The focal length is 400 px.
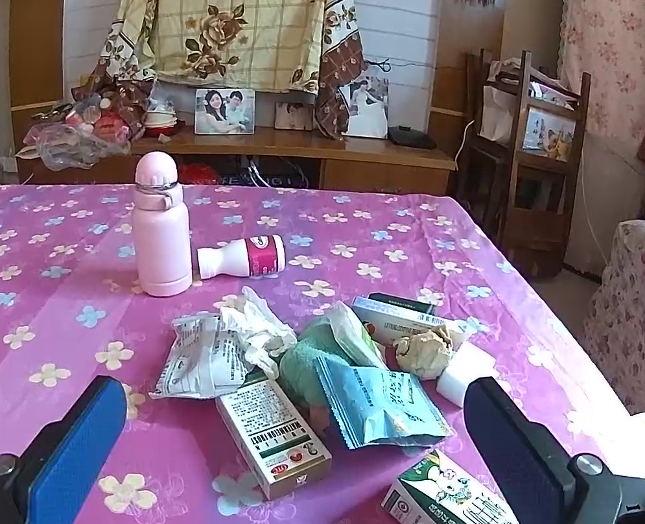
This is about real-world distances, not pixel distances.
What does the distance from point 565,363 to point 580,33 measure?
170.0 cm

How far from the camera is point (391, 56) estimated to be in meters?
1.613

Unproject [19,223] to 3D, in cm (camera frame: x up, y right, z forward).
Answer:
(7.6, -57.3, 59.4)

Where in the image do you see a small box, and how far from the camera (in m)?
[277, 430], 0.271 m

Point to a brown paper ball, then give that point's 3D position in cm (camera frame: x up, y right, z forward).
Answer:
[423,349], at (-8.0, 9.4, 35.3)

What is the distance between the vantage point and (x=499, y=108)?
4.832ft

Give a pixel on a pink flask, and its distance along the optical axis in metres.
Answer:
(162, 226), 0.411 metres

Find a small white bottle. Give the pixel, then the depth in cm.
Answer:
(245,259), 48.7 cm

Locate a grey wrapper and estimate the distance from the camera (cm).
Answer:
(203, 359), 31.1 cm

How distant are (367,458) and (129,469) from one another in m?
0.184

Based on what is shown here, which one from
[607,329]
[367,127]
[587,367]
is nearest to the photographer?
[587,367]

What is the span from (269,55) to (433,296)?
1352 mm

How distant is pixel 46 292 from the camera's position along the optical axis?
42.5cm

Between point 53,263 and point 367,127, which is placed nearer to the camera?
point 53,263

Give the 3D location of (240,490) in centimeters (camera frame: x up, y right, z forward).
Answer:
(-16.4, -5.6, 24.8)

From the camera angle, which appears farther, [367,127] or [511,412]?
[367,127]

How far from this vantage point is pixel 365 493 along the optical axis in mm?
256

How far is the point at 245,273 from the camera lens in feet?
1.633

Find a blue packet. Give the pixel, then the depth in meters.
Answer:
(378, 404), 0.257 meters

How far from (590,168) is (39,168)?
7.948 ft

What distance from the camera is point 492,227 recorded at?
1523 millimetres

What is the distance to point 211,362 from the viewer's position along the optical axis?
30.9 cm

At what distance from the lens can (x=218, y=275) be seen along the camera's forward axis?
0.506 m
